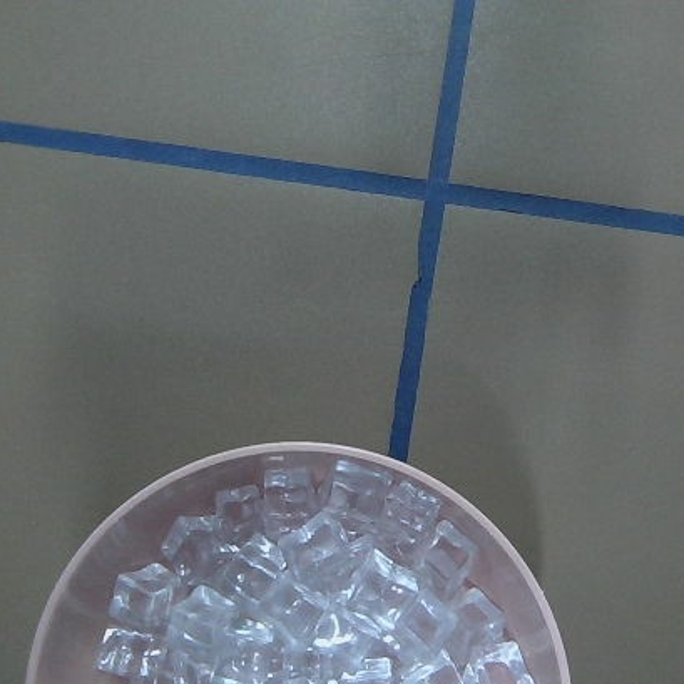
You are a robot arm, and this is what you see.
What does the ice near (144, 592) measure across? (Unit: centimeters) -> approximately 2.4 centimeters
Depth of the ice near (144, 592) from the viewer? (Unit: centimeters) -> approximately 32.8 centimeters
